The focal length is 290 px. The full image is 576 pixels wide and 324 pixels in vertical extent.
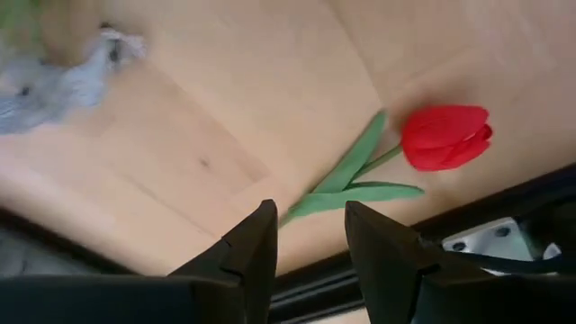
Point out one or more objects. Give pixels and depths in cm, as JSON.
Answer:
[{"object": "red tulip", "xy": [445, 138], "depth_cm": 16.4}]

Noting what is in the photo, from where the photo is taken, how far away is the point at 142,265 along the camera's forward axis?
30.0 centimetres

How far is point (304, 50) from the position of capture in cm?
15.5

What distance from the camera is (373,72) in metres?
0.162

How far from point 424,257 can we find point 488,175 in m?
0.182

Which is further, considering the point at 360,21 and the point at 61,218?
the point at 61,218

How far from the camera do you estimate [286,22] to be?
0.147 m

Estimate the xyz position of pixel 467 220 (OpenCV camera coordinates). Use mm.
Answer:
(133, 42, 217)

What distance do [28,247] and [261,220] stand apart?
11.24 inches

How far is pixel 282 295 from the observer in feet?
0.985

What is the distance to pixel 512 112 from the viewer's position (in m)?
0.174

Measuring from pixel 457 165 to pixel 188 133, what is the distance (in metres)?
0.171

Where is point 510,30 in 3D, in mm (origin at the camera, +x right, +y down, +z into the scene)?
(111, -68, 145)

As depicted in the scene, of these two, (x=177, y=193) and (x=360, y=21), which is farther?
(x=177, y=193)

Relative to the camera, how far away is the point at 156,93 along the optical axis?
0.573 feet

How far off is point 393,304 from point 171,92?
16.0cm

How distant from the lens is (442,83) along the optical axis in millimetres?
164

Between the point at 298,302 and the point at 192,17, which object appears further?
the point at 298,302
